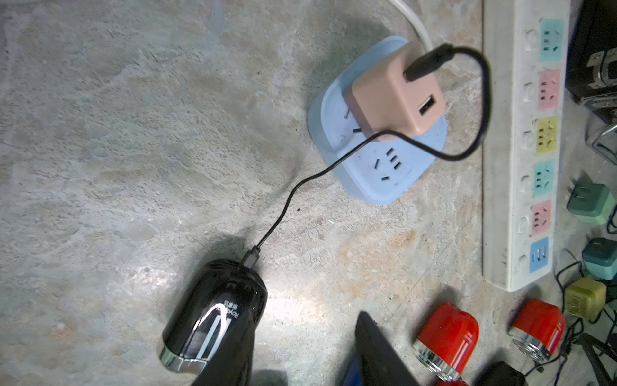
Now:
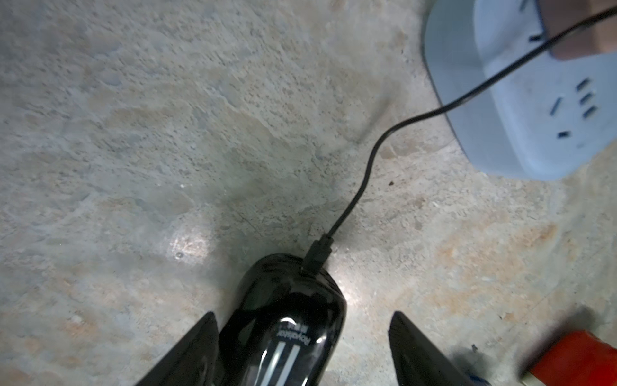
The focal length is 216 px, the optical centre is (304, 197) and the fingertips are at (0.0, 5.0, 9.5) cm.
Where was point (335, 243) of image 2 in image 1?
[263, 252]
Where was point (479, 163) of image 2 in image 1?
[353, 194]
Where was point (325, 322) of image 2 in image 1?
[250, 302]
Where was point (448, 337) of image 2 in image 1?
[354, 316]
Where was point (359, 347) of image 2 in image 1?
[288, 330]
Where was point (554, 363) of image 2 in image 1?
[429, 328]
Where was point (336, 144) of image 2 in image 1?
[258, 186]
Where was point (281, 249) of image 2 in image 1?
[223, 258]
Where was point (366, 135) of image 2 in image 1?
[278, 180]
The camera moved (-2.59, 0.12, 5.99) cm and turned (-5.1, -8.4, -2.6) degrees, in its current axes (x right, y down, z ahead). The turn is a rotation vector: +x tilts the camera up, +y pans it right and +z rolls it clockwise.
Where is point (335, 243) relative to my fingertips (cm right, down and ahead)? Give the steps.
Same point in image 1: (263, 252)
Lens distortion: small
Without the rotation = (263, 252) rotated by (5.1, 8.4, 2.6) degrees = (294, 230)
Parallax in x = 294 - 335 = -41 px
Pixels from centre = 294 - 304 = -10 px
Depth = (focal length * move right - pixels from centre * move ahead) / parallax = (216 * (-2.59) - (-10) * 5.99) / (-41) = (-559.44 - (-59.9)) / (-41) = -499.54 / (-41) = 12.2 cm
Right of the camera ~ 1.8 cm
Down from the camera ~ 2.4 cm
Offset = (right, down, depth) - fingertips = (1.8, 2.4, 12.2) - (0.0, 5.0, 9.5) = (1.8, -2.6, 2.7) cm
Between the fingers? no
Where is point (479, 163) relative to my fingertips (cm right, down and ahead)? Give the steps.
Same point in image 1: (353, 194)
Lens distortion: small
Without the rotation = (353, 194) rotated by (5.1, 8.4, 2.6) degrees = (389, 177)
Parallax in x = 389 - 479 = -90 px
Pixels from centre = 389 - 304 = 85 px
Depth = (focal length * move right - pixels from centre * move ahead) / parallax = (216 * (-2.59) - 85 * 5.99) / (-90) = (-559.44 - 509.15) / (-90) = -1068.59 / (-90) = 11.9 cm
Right of the camera ~ 9.7 cm
Down from the camera ~ -1.7 cm
Offset = (right, down, depth) - fingertips = (9.7, -1.7, 11.9) - (0.0, 5.0, 9.5) = (9.7, -6.7, 2.4) cm
Between the fingers? no
